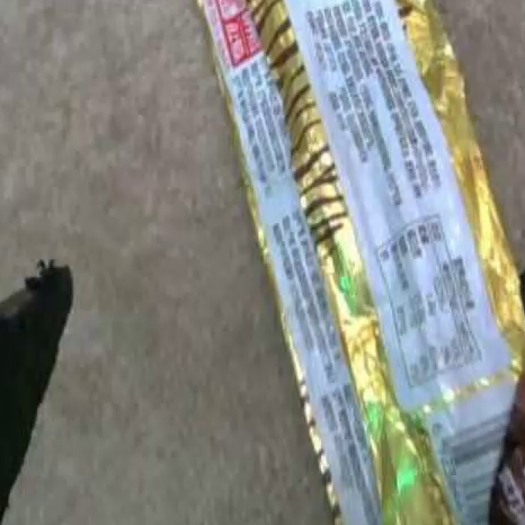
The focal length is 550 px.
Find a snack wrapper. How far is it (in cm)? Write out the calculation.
Pixel: (367, 252)
Edges: (275, 290), (503, 228)
Size in pixels = sqrt((503 - 275)^2 + (290 - 228)^2) = 236 px
Real size ≈ 7.0 cm
Distance from the camera = focal length * real size / size in pixels = 550 * 7.0 / 236 = 16.3 cm
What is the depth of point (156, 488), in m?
0.172
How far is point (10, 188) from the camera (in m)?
0.202
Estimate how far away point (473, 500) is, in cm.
15.2
